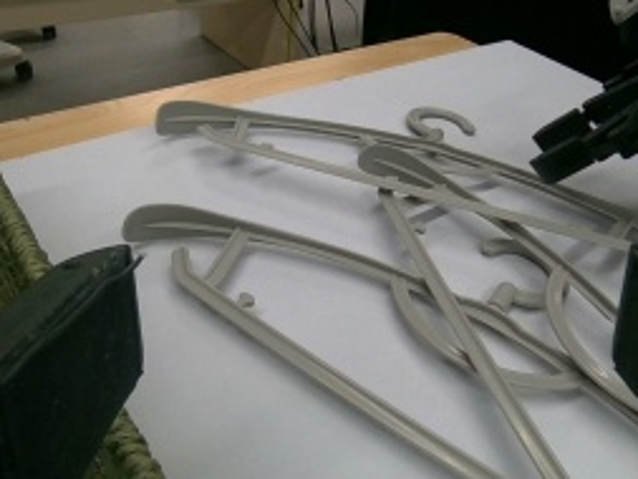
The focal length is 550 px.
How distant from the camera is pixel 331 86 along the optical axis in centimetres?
55.1

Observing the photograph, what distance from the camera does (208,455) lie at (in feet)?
0.81

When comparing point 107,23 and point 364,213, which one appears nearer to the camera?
point 364,213

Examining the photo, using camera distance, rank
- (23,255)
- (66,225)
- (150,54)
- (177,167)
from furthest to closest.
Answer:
(150,54), (177,167), (66,225), (23,255)

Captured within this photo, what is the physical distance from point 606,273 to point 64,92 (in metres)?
1.70

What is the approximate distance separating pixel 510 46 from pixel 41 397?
73.5 centimetres

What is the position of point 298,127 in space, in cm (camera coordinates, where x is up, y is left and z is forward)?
(9.6, 1.7, 46.8)

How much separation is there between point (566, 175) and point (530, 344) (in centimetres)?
15.0

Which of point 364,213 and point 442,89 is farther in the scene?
point 442,89

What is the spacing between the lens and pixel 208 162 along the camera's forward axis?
42.3 cm

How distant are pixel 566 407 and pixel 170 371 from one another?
0.20 meters

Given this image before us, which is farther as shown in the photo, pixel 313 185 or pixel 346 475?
pixel 313 185

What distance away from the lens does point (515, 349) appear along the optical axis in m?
0.31

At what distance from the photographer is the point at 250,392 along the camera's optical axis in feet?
0.90

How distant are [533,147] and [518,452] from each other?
1.034ft

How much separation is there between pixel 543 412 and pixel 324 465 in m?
0.12

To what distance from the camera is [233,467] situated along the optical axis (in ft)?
0.80

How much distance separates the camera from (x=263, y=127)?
0.47 metres

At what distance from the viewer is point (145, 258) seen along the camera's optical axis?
337 mm

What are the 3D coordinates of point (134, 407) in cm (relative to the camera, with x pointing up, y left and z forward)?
(-8.0, 8.8, 26.1)

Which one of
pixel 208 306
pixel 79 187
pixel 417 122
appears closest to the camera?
pixel 208 306

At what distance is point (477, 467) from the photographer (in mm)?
248

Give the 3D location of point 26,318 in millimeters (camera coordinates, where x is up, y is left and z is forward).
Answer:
(-10, 39, 72)
